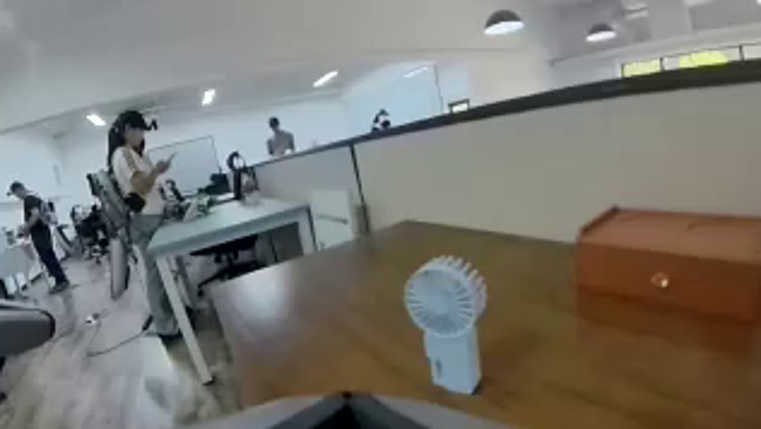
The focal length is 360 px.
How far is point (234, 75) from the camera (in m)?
4.142
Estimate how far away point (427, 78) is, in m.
5.759
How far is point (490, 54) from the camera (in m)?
5.375
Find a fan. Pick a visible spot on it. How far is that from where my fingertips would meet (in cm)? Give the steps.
Where the fingertips would meet: pixel (333, 382), depth ≈ 10.7 cm
Fan: pixel (446, 321), depth ≈ 31.7 cm
Forward = object depth - fingertip depth = 31.7 - 10.7 = 21.0 cm
Right of the fingertips ≈ 8.9 cm
Down from the fingertips ≈ 4.7 cm
Straight-line distance = √(forward² + right² + down²) = √(21.0² + 8.9² + 4.7²) = 23.3 cm
